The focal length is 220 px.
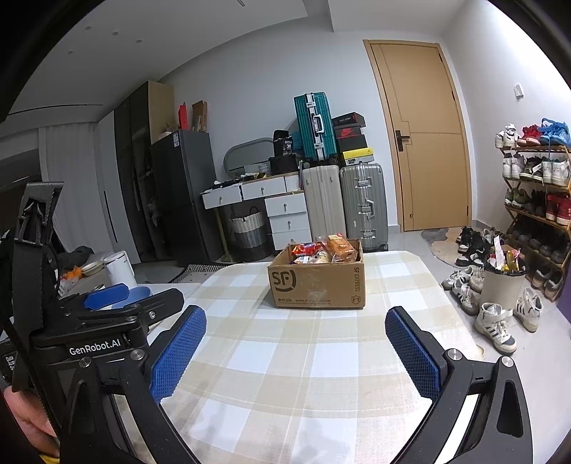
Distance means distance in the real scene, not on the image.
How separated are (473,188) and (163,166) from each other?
13.347 ft

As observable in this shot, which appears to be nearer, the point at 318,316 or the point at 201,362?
the point at 201,362

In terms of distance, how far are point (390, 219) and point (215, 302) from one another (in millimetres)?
2456

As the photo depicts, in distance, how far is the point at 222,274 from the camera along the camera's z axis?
0.842 meters

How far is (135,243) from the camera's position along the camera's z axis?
2.917 metres

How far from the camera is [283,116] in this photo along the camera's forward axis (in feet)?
7.619

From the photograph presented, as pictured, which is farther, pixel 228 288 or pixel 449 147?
pixel 449 147

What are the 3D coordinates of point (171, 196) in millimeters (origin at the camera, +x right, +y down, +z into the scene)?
(-1555, -621, 2381)

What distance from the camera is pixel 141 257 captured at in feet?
9.839

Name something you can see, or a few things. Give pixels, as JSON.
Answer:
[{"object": "bin", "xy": [503, 286]}]

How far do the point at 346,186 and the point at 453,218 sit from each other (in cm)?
172.4

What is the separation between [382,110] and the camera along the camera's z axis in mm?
2066

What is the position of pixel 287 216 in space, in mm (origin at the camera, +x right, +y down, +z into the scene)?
(-81, -309, 2221)

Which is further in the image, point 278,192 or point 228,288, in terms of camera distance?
point 278,192

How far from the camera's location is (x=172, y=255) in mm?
2797

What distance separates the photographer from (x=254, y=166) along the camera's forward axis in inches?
96.21

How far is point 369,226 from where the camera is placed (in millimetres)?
2048

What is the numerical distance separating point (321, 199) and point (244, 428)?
197.6cm
